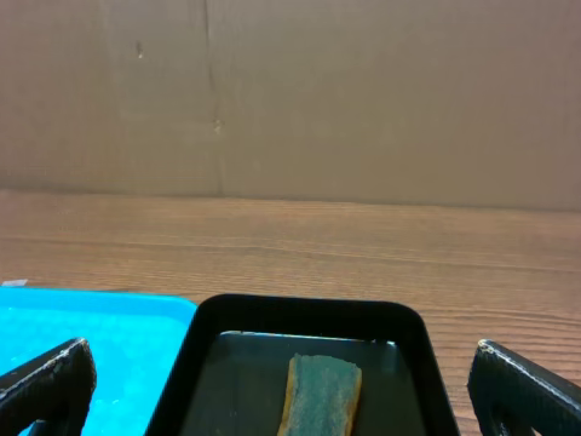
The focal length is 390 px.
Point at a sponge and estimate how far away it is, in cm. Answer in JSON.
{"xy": [324, 377], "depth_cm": 28.3}
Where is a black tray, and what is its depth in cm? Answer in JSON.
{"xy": [249, 332], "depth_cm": 35.9}
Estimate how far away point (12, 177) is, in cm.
68.7
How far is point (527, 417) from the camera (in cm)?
7.4
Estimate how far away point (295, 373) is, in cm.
28.8
